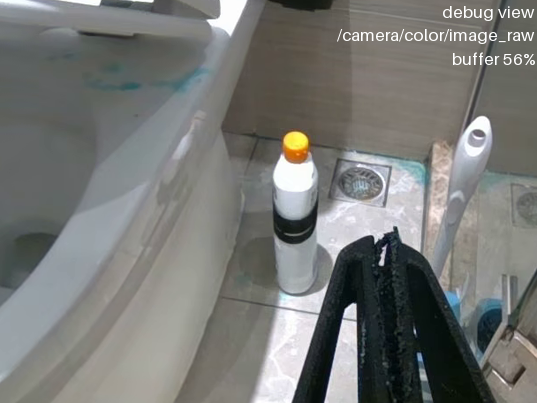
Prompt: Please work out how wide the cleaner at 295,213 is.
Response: ~5.9 centimeters

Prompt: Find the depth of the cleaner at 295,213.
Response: ~73.9 centimeters

